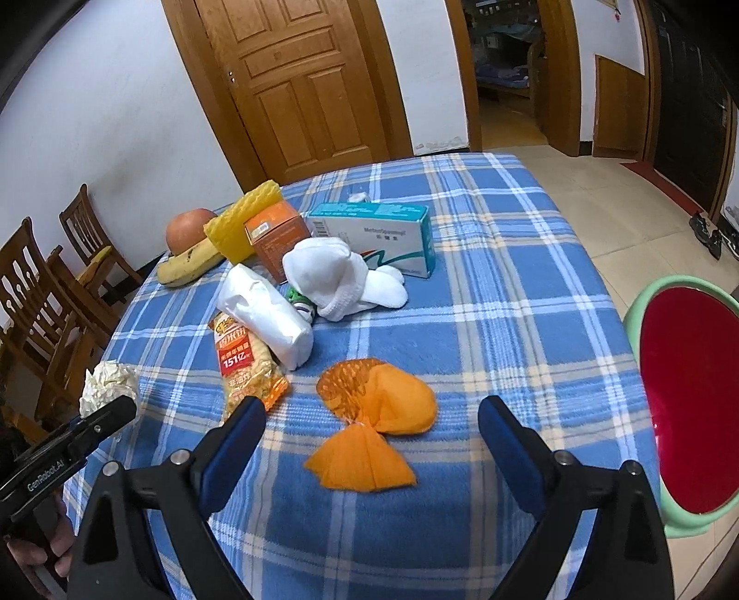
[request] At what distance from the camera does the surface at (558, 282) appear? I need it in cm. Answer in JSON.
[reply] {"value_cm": 16.5}
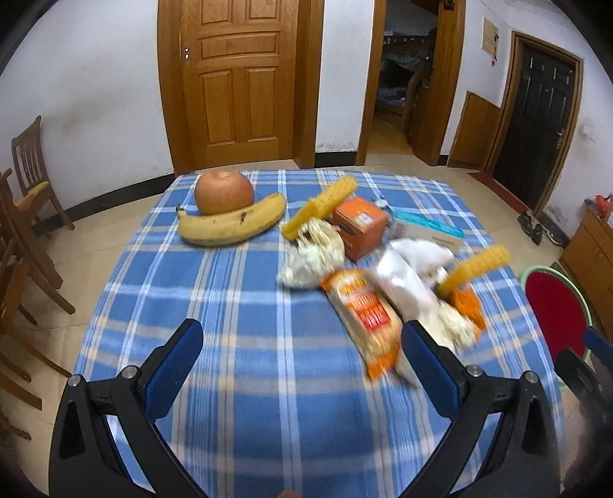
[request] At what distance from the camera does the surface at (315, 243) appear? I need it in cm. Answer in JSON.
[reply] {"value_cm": 20.4}
